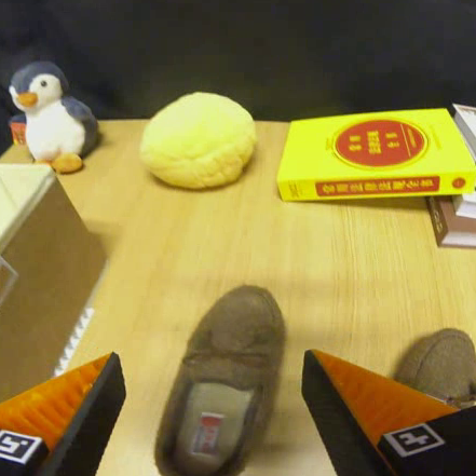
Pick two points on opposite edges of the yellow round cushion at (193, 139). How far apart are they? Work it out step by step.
Actual size ≈ 15.8 cm
Edge pixels: (144, 127), (253, 155)
Size in the image = √((253 − 144)² + (155 − 127)²) = 113 px
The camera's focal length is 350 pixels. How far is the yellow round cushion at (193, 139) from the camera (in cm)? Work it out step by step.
Distance from the camera = focal length × actual size / size in the image = 350 × 15.8 / 113 = 48.9 cm
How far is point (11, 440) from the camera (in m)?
0.063
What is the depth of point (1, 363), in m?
0.245
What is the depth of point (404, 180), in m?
0.391
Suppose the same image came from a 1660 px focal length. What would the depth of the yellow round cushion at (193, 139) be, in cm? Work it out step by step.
Distance from the camera = focal length × actual size / size in the image = 1660 × 15.8 / 113 = 232.1 cm
